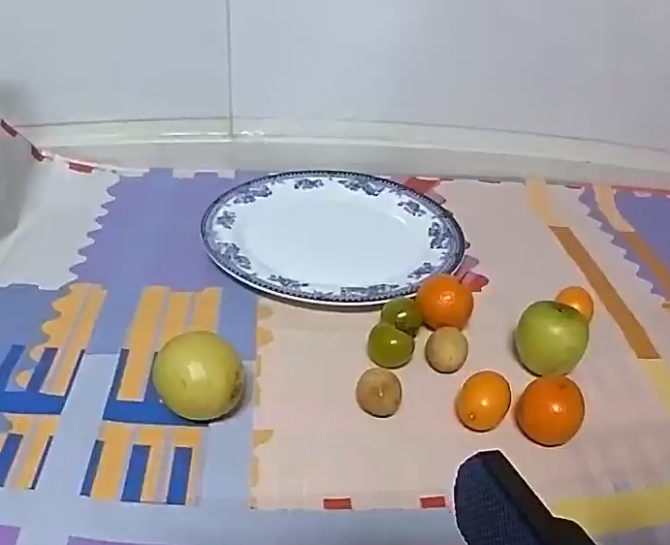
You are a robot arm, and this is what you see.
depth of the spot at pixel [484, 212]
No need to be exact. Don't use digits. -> fifty-seven centimetres
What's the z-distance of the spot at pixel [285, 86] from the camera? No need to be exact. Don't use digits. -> fifty-six centimetres
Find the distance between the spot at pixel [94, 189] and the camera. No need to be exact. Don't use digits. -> fifty-five centimetres
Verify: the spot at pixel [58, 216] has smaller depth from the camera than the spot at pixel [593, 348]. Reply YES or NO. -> NO
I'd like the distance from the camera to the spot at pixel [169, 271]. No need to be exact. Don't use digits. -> forty-five centimetres
